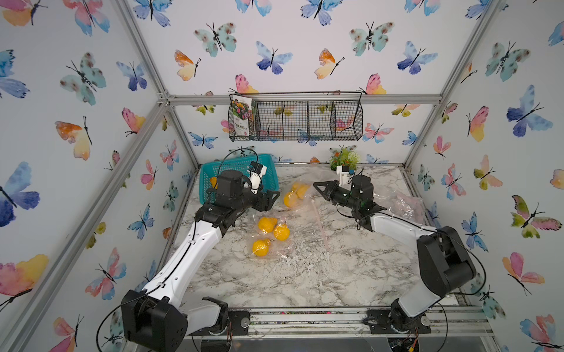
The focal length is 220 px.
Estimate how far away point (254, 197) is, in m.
0.670
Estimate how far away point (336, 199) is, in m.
0.776
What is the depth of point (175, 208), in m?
1.082
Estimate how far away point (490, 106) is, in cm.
75.0
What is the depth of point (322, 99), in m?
0.939
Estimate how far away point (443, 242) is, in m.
0.515
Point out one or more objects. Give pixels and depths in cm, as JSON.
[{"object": "seed packet in basket", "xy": [241, 111], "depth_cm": 90.8}]
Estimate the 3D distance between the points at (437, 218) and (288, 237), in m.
0.697
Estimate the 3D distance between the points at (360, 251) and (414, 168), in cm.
61.3
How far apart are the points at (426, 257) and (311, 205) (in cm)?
59.9
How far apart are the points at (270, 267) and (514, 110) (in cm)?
95.0
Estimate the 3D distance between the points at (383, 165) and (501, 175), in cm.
54.4
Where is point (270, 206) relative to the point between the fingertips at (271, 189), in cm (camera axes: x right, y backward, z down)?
0.5, 7.3, 5.2
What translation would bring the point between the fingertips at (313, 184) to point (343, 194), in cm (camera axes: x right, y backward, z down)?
9.5, 9.0, 3.8
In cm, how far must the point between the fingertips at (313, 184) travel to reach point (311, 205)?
20.7
